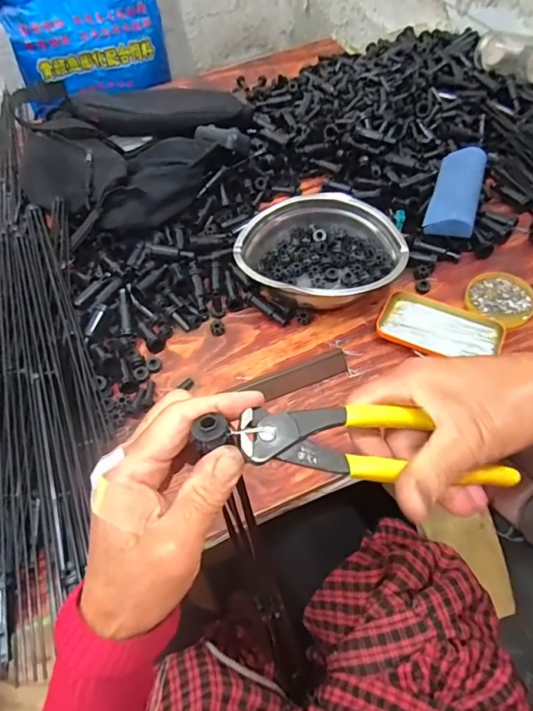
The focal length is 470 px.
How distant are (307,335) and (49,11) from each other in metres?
1.438

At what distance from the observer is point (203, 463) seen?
0.239 m

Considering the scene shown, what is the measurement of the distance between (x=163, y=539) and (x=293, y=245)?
52.8 cm

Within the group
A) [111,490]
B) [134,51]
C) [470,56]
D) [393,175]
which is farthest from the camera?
[134,51]

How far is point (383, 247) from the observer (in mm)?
646

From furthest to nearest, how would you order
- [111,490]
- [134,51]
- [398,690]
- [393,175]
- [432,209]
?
1. [134,51]
2. [393,175]
3. [432,209]
4. [398,690]
5. [111,490]

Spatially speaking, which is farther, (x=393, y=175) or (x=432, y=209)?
(x=393, y=175)

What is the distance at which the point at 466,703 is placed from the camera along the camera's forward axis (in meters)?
0.439

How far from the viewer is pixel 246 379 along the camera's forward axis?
0.574 m

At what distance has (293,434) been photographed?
0.816 feet

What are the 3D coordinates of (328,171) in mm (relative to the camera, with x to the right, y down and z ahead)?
(101, -302, 768)

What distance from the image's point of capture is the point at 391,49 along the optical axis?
97.4 centimetres

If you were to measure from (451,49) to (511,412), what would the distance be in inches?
39.47

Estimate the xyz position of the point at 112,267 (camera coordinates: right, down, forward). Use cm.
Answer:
(-21.9, -12.6, 66.8)

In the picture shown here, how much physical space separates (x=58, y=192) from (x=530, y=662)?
1372 mm

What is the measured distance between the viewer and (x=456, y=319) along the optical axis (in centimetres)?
59.6

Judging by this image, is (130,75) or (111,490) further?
(130,75)

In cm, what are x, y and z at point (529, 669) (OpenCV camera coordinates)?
(60.0, 71.6, 106.6)

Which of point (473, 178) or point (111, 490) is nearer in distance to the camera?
point (111, 490)

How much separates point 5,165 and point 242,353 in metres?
0.644

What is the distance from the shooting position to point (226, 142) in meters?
0.732

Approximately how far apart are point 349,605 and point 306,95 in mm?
848

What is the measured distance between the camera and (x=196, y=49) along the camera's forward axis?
185.4 cm
